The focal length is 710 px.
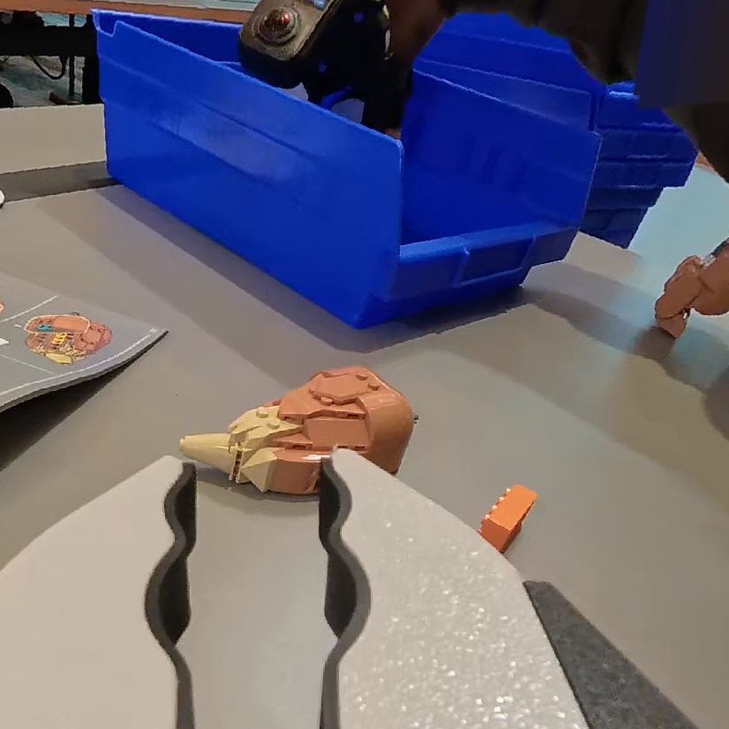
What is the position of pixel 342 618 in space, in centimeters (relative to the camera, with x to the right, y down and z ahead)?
(-0.3, 3.8, 10.0)

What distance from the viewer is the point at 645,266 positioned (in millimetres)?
687

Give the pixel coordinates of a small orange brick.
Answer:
(508, 515)

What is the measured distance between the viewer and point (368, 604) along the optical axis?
87 mm

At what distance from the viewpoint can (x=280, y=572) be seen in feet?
0.78

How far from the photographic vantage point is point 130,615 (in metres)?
0.08

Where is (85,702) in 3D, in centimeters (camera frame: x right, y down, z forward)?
(-3.0, 3.6, 6.7)

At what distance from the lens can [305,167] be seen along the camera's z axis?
41.6 centimetres

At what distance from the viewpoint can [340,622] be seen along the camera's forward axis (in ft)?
0.34

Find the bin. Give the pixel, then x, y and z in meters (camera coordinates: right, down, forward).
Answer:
(295, 191), at (-0.044, -0.091, 0.429)

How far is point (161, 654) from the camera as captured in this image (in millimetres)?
75

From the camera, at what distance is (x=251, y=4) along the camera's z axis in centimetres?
266.1
